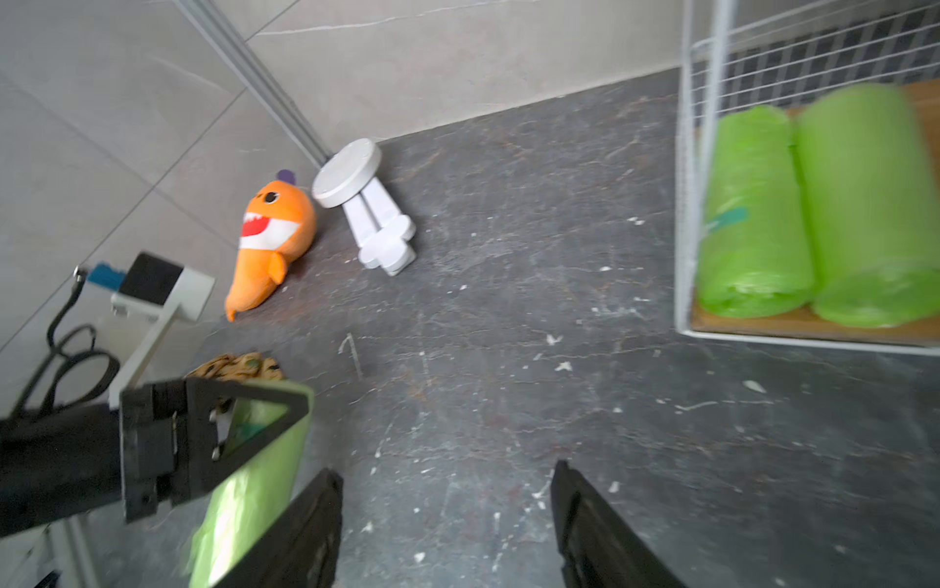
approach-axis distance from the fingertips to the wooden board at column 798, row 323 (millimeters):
106
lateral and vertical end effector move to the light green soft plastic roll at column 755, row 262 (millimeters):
right 165 / up 22
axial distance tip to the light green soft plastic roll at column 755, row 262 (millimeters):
107
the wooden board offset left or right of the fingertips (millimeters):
right 203
